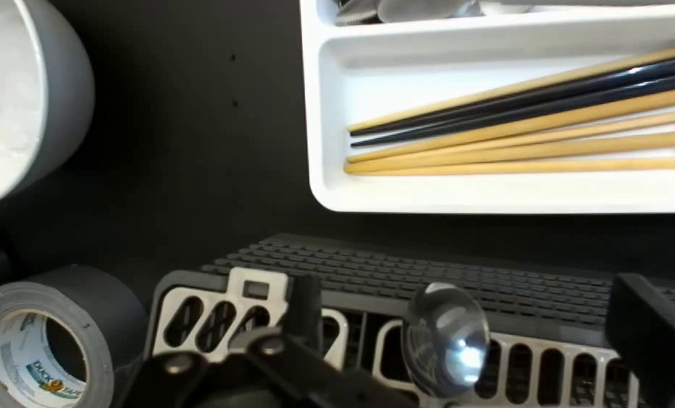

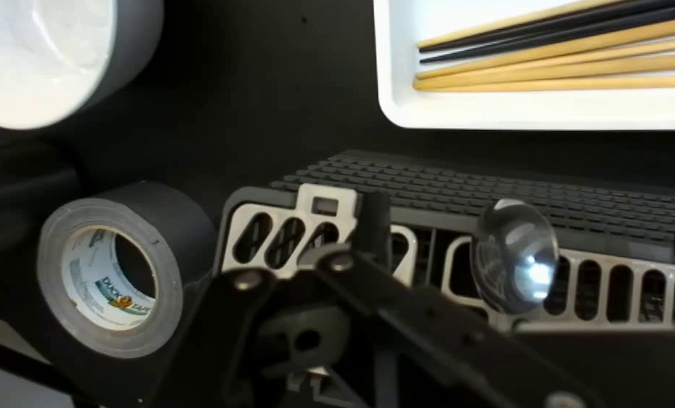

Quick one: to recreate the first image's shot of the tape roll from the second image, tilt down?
No.
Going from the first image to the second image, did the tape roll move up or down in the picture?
Up.
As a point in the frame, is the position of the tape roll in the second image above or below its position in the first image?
Above.
